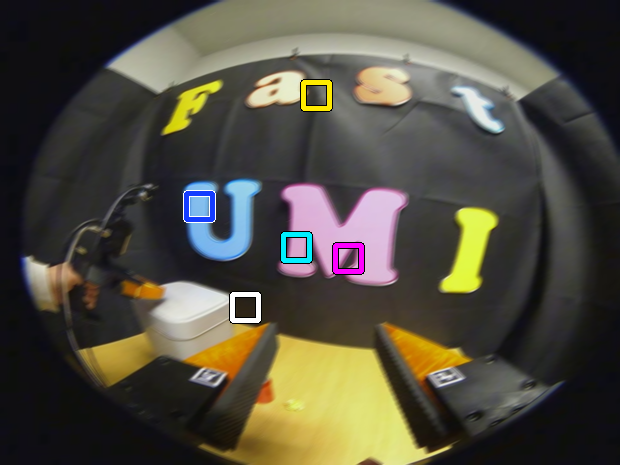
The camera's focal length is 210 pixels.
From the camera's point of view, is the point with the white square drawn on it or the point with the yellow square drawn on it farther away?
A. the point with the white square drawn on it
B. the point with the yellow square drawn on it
A
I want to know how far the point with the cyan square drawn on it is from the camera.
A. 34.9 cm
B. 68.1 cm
B
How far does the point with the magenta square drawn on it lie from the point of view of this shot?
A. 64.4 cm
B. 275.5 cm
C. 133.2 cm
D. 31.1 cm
A
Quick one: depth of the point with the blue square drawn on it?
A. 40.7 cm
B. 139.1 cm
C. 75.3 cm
C
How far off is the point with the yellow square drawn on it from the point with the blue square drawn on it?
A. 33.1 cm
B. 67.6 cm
B
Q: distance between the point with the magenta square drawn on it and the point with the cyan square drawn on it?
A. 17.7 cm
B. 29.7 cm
A
